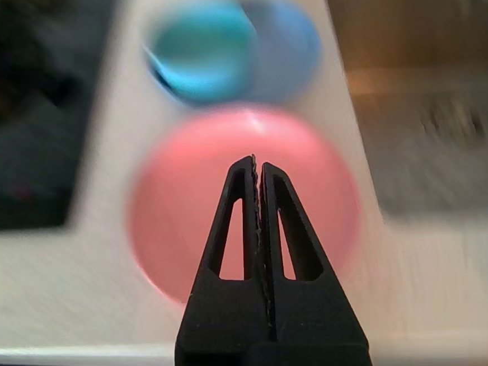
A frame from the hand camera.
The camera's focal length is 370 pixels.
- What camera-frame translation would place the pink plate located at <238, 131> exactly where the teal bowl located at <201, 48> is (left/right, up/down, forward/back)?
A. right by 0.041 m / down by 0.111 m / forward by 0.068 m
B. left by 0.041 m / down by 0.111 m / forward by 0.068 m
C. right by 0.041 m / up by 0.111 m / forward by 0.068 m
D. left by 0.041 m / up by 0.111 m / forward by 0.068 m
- D
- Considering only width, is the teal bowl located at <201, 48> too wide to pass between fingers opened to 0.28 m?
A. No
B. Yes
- A
